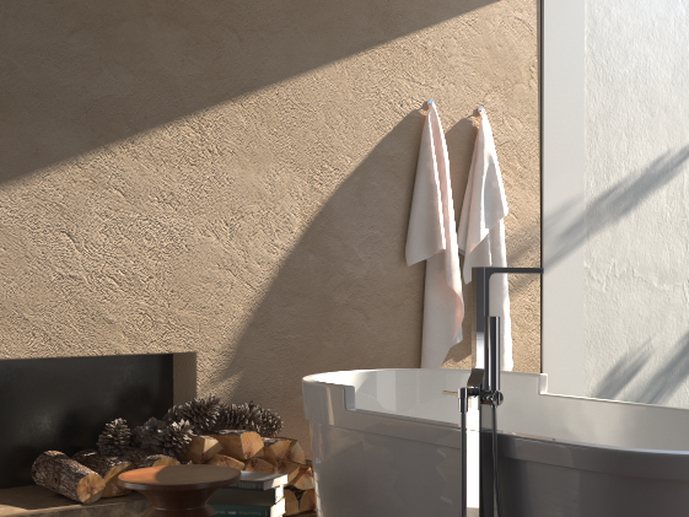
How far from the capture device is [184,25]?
5147 millimetres

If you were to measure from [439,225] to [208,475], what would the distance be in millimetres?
2586

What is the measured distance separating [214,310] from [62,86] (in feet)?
3.95

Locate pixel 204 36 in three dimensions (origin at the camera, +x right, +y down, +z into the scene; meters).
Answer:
(-0.65, -1.04, 5.20)

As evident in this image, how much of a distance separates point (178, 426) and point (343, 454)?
159 cm

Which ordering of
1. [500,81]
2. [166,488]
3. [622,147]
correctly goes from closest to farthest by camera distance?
1. [166,488]
2. [500,81]
3. [622,147]

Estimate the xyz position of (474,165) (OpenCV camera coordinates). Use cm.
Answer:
(73, -52, 605)

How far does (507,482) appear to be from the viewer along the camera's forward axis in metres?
2.89

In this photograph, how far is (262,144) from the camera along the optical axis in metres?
5.35

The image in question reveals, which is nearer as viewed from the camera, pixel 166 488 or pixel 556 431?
pixel 166 488

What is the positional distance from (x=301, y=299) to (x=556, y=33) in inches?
93.4

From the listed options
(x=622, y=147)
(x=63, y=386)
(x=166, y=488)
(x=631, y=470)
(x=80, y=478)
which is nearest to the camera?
(x=631, y=470)

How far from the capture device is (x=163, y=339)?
5046 mm

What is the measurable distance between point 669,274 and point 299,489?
129 inches

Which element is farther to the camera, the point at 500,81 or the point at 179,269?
the point at 500,81

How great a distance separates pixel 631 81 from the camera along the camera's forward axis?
6833 millimetres

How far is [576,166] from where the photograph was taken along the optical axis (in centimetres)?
653

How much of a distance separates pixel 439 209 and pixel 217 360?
1.45m

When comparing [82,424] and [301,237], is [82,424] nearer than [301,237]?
Yes

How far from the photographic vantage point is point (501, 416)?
4.12 m

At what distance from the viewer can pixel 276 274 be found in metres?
5.38

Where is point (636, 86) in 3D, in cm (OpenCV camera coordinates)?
(187, -110, 686)

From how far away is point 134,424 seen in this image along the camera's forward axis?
521cm
